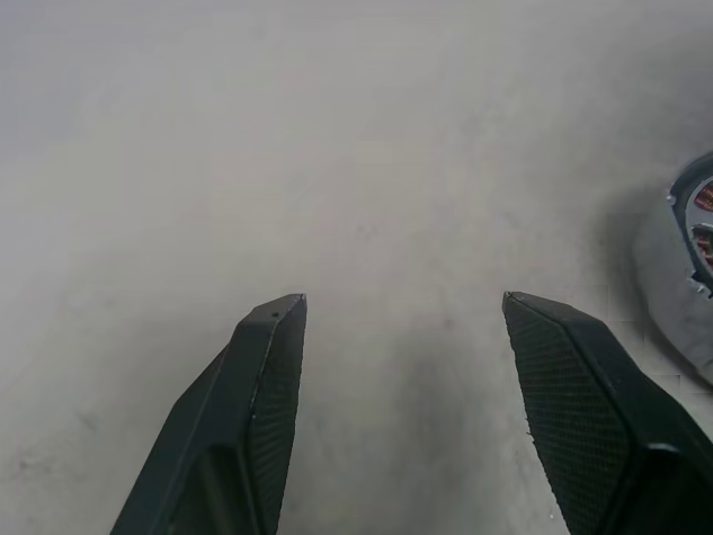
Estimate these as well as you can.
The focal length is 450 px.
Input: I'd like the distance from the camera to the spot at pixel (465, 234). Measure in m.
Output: Roughly 0.165 metres from the viewpoint.
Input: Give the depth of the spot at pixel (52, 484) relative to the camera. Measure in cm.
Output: 11.8 centimetres or so.
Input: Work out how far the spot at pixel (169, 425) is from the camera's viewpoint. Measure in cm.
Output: Looks like 6.2 centimetres.
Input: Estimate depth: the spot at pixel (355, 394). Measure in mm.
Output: 131 millimetres from the camera.
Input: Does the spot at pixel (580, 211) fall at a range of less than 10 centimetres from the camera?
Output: no
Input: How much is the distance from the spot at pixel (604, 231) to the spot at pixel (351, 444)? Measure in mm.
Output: I get 118 millimetres.
